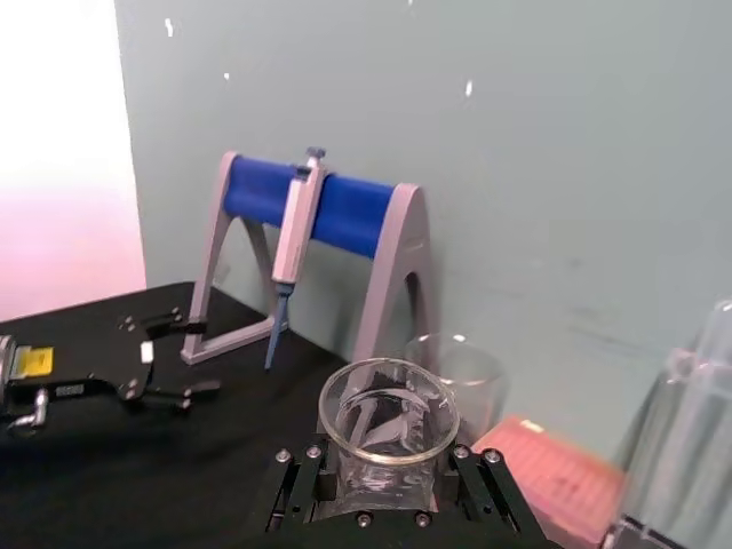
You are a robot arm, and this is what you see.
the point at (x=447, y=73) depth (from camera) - 44.1 centimetres
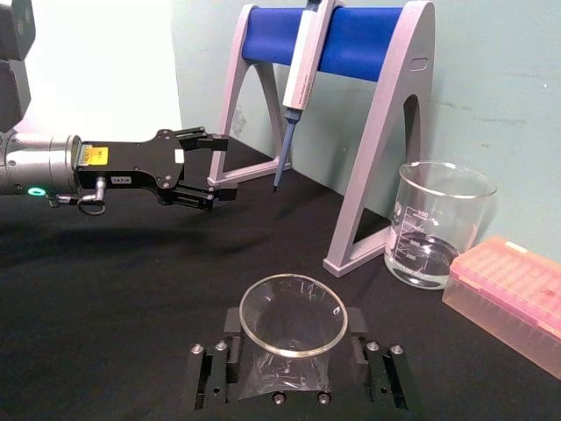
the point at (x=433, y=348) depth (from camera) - 30.8 centimetres
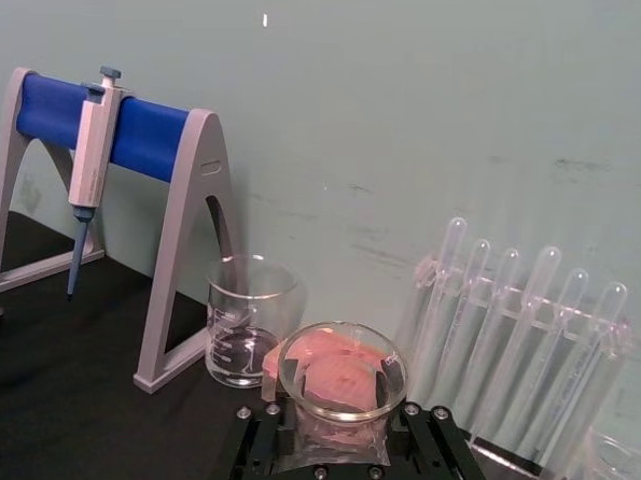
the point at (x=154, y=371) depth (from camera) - 42.0 centimetres
